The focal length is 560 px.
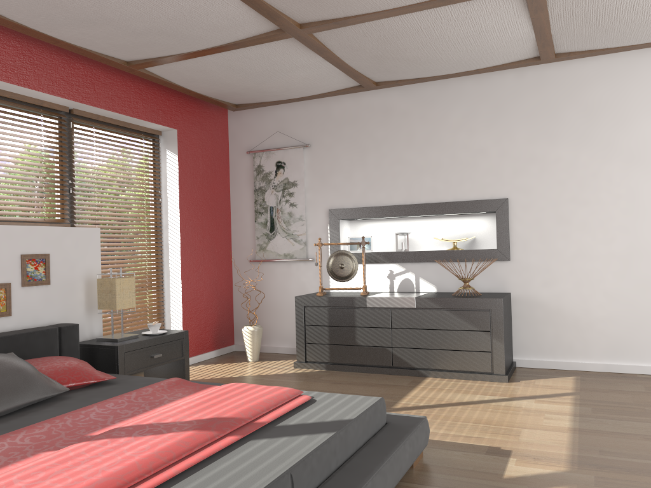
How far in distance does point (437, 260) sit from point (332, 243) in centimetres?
100

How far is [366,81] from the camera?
4597 millimetres

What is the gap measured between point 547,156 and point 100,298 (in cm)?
352

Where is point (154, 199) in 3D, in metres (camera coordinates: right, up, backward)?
(-1.52, 0.39, -4.99)

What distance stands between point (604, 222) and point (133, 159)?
3.86m

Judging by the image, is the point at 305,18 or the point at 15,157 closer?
the point at 305,18

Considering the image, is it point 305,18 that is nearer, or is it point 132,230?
point 305,18

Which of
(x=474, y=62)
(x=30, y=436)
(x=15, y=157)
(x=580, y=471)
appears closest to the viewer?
(x=30, y=436)

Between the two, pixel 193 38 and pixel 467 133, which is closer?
pixel 193 38

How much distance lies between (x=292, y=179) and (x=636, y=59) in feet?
9.82

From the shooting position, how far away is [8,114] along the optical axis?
3.79 meters

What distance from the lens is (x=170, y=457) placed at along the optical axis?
1792 mm

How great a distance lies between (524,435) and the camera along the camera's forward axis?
9.60ft

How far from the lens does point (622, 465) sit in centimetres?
250

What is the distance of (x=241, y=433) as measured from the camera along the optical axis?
2.07m

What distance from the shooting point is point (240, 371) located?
4.71 m

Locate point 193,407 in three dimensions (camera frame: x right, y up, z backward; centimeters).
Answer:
(-54, -67, -232)

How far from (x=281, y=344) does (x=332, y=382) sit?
4.43 ft

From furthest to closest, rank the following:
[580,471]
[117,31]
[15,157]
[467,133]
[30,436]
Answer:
[467,133]
[15,157]
[117,31]
[580,471]
[30,436]

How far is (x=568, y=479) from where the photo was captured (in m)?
2.37

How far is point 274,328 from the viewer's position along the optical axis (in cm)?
551

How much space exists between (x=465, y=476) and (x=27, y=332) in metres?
2.55

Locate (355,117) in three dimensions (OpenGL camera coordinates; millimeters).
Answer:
(276, 1154, -5154)
